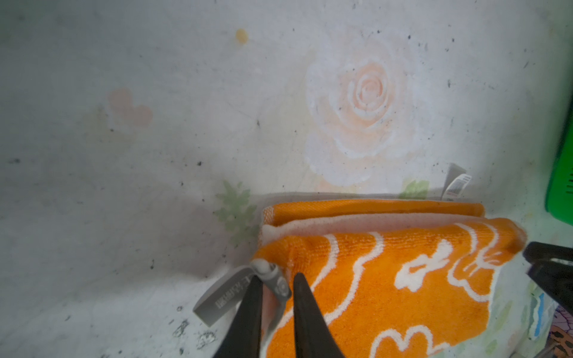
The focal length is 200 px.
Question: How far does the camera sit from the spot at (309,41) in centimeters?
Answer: 11.2 centimetres.

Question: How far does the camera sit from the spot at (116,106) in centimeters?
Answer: 8.3 centimetres.

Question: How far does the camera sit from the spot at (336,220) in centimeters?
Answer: 12.4 centimetres.

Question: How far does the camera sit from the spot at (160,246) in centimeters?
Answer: 9.7 centimetres.

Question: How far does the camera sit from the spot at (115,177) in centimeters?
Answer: 8.6 centimetres.

